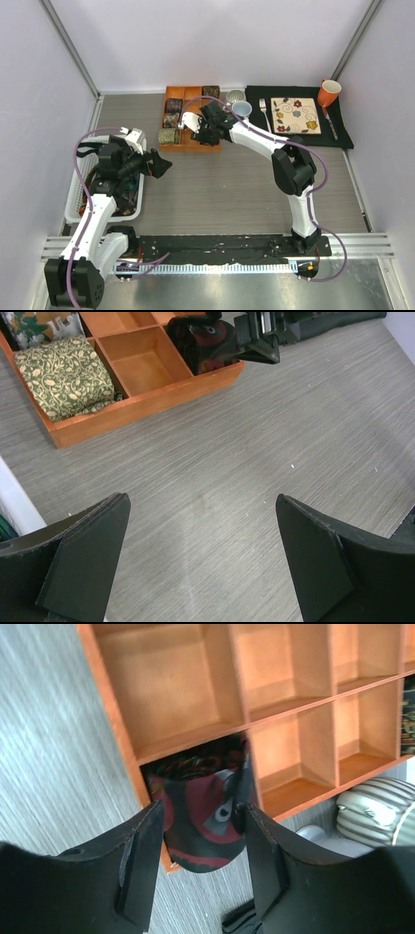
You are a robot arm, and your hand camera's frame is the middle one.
In reality, the green-print roll at 61,377 is 2.6 in wide.
From the viewpoint of this photo, the green-print roll at 61,377 is 8.9 in away.
